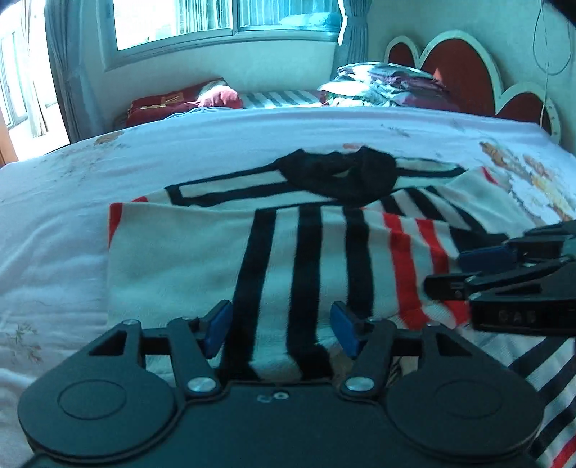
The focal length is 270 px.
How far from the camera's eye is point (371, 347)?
0.079 meters

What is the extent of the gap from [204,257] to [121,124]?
5.280 feet

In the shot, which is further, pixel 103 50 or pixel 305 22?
pixel 305 22

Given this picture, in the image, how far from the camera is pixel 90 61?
105.9 centimetres

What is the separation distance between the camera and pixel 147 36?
1.241 meters

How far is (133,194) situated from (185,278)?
0.514 ft

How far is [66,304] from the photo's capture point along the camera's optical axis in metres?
0.164

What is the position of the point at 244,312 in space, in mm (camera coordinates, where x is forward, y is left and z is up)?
(159, 23, -41)

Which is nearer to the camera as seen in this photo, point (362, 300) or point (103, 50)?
point (362, 300)

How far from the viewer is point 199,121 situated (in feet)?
1.369

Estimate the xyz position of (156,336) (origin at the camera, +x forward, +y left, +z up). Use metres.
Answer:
(0.088, 0.047, -0.034)

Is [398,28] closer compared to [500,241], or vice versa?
[500,241]

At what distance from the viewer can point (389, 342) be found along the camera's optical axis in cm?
8.1

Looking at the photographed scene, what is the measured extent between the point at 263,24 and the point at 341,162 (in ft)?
5.979

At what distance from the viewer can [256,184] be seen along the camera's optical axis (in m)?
0.276

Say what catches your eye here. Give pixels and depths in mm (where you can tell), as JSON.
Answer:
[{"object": "window", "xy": [223, 18]}, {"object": "bed", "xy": [90, 201], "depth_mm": 257}, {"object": "white sweater", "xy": [179, 259], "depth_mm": 188}, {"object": "red scalloped headboard", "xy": [464, 68], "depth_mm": 1008}]

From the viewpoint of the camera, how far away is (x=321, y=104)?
4.552 ft

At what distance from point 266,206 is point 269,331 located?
0.133 meters
